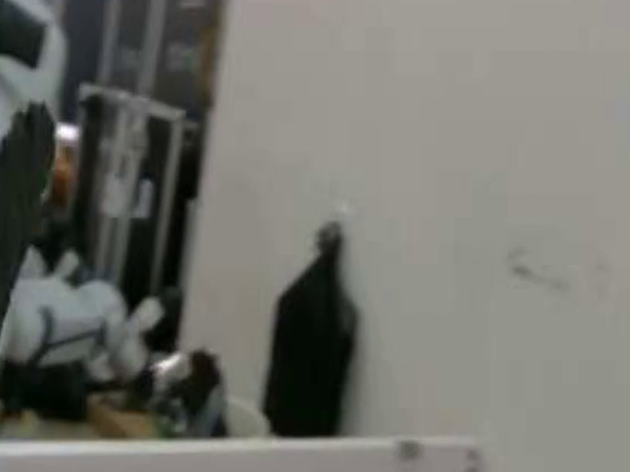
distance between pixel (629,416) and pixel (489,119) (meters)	0.5
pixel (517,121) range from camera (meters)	1.3
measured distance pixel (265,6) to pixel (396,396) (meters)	1.0
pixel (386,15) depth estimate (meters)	1.6
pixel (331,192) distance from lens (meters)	1.7
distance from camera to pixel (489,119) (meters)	1.4
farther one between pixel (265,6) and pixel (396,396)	pixel (265,6)
